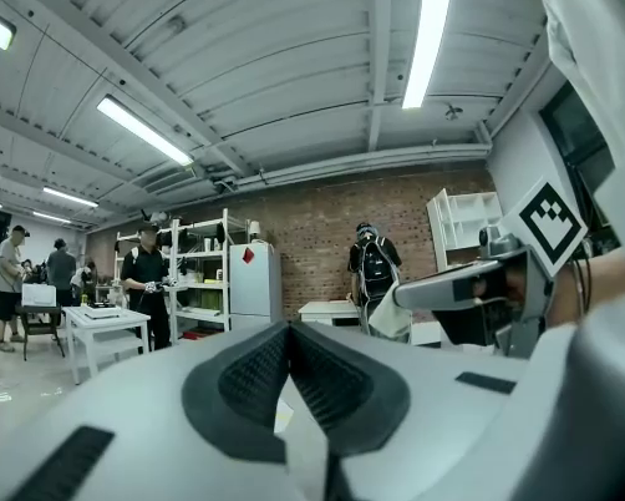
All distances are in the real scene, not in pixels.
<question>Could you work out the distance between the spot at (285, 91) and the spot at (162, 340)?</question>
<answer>Around 3.0m.</answer>
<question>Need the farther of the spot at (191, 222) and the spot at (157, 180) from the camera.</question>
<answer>The spot at (191, 222).</answer>
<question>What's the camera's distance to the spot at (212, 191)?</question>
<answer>Around 2.8m.</answer>
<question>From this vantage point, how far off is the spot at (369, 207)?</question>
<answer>Around 2.5m.</answer>
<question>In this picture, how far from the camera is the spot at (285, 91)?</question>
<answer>Around 1.5m.</answer>
